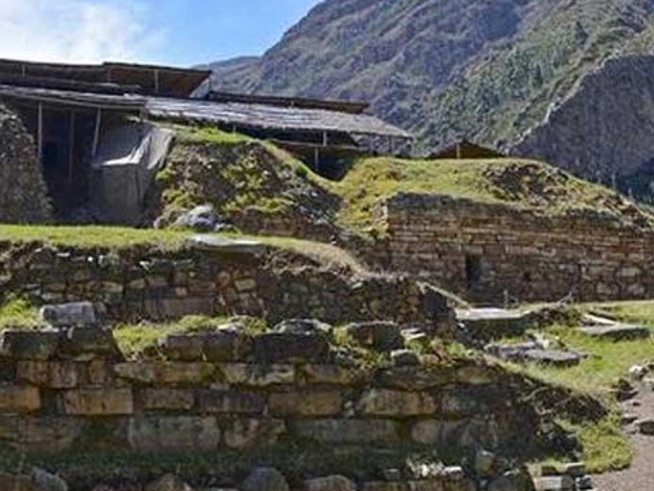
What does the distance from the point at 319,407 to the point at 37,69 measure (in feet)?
79.9

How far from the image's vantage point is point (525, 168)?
37.7 m

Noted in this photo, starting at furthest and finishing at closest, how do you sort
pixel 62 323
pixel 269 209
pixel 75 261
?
pixel 269 209, pixel 75 261, pixel 62 323

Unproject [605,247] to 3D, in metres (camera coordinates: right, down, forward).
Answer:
(7.84, 0.06, 35.67)

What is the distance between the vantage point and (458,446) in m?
14.4

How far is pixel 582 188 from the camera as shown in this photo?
37.7 m

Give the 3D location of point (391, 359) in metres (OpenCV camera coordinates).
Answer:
(0.72, 1.28, 14.26)

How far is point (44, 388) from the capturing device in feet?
41.2

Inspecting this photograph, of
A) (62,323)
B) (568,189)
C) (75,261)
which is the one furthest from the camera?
(568,189)

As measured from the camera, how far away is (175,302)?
1668 centimetres

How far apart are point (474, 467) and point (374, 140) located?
2822cm

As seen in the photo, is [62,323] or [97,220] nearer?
[62,323]

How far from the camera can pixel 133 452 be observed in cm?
1273

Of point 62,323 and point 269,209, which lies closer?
point 62,323

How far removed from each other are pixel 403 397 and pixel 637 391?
599 centimetres

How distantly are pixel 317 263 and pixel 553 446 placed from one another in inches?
195

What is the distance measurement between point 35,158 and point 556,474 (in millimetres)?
19282

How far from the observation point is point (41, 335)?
12.5m

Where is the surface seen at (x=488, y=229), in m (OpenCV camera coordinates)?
(4.35, -0.44, 34.10)

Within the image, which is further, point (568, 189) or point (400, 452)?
point (568, 189)

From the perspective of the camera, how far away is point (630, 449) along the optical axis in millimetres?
15855

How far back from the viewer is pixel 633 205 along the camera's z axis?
38516 mm

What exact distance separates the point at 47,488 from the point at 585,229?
25772 mm
